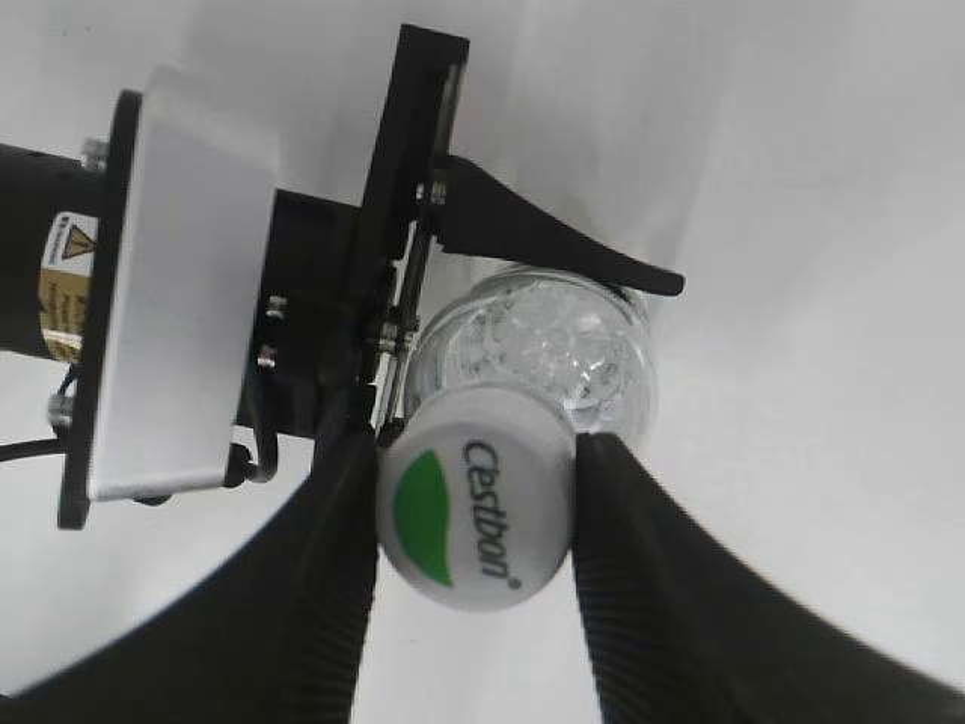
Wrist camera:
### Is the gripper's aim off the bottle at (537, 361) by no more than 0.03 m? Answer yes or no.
yes

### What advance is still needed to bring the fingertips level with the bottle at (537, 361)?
approx. 6 cm

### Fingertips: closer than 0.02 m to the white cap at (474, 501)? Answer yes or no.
yes

